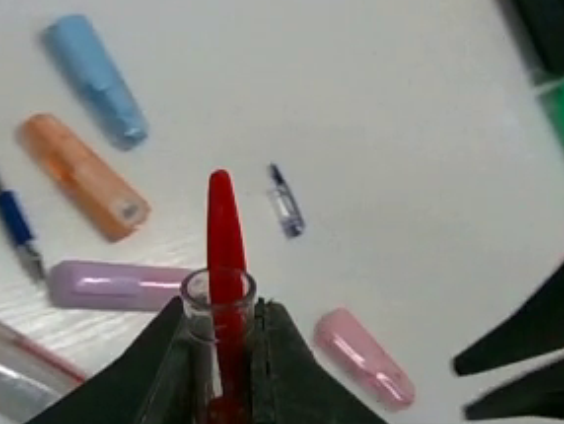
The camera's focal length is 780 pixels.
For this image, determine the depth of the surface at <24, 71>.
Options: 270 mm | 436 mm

436 mm

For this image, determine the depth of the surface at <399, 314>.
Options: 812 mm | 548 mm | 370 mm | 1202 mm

548 mm

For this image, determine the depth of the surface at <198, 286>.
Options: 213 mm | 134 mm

134 mm

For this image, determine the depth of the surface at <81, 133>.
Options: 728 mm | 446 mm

446 mm

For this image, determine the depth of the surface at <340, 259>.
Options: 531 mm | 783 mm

531 mm

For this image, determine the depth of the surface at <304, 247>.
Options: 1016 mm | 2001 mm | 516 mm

516 mm

